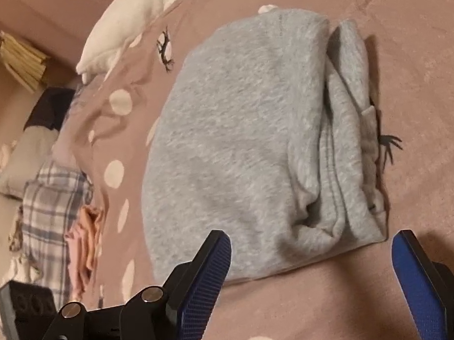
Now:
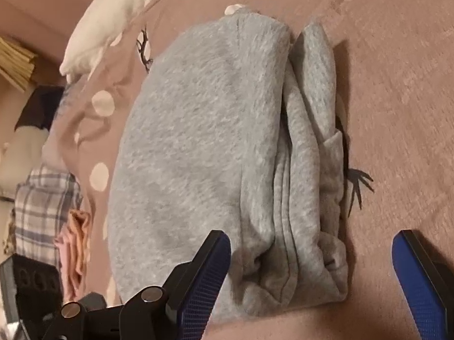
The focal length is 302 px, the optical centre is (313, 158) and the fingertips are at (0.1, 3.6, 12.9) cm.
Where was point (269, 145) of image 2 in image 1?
[315, 114]
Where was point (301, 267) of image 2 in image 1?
[348, 210]
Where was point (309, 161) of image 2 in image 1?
[352, 124]
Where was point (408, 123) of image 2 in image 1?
[430, 96]
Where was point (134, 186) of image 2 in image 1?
[175, 160]
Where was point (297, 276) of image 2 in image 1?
[345, 217]
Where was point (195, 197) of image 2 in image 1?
[242, 163]
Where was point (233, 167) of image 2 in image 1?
[278, 137]
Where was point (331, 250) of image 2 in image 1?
[372, 197]
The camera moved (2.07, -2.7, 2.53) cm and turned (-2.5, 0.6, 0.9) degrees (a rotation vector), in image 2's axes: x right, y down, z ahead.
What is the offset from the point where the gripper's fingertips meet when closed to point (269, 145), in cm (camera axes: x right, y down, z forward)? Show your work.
Match in image 1: (315, 114)
Lens distortion: small
Without the rotation = (315, 114) rotated by (2.5, -0.6, -0.9) degrees = (311, 100)
Shift in y = 100 - 145 = -45 px
Pixels from centre = 100 - 158 = -58 px
Depth = (focal length * move down - pixels from centre * move ahead) / shift = (302 * (-2.7) - (-58) * 2.53) / (-45) = (-815.4 - (-146.74)) / (-45) = -668.66 / (-45) = 14.9 cm
Right of the camera = (x - centre x) * depth / focal length = (269 - 313) * 14.9 / 302 = -2.2 cm
Down from the camera = (y - centre y) * depth / focal length = (145 - 158) * 14.9 / 302 = -0.6 cm
Offset = (right, down, depth) - fingertips = (-2.2, -0.6, 14.9) - (0.1, 3.6, 12.9) = (-2.3, -4.2, 2.0) cm
Between the fingers? no
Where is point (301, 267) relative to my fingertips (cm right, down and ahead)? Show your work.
Match in image 1: (348, 210)
Lens distortion: small
Without the rotation = (348, 210) rotated by (2.5, -0.6, -0.9) degrees = (345, 196)
Shift in y = 196 - 267 = -71 px
Pixels from centre = 196 - 158 = 38 px
Depth = (focal length * move down - pixels from centre * move ahead) / shift = (302 * (-2.7) - 38 * 2.53) / (-71) = (-815.4 - 96.14) / (-71) = -911.54 / (-71) = 12.8 cm
Right of the camera ~ -0.5 cm
Down from the camera ~ 4.9 cm
Offset = (right, down, depth) - fingertips = (-0.5, 4.9, 12.8) - (0.1, 3.6, 12.9) = (-0.6, 1.3, -0.1) cm
Between the fingers? maybe
